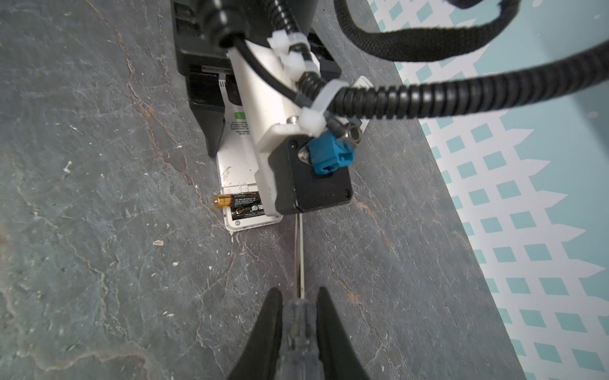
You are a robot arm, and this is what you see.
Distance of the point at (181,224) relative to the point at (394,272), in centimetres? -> 27.2
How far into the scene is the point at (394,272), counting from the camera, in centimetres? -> 29.6
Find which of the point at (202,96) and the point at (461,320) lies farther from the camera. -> point at (461,320)
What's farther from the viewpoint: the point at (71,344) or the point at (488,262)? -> point at (488,262)
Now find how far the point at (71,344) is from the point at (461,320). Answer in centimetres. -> 47.8
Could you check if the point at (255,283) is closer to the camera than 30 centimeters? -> Yes.
